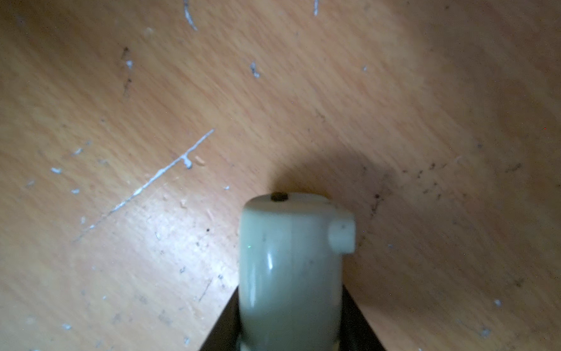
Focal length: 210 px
Q: Determine whether the spot at [51, 266] is positioned farther from the camera than the spot at [453, 54]. Return a boolean.
A: true
Q: In this picture, how far from the camera is the spot at [107, 62]?
A: about 88mm
Q: Distance of the spot at [501, 98] from the lens?
A: about 81mm
Q: How far off is the spot at [466, 233] from whoever took this picture?
A: about 90mm
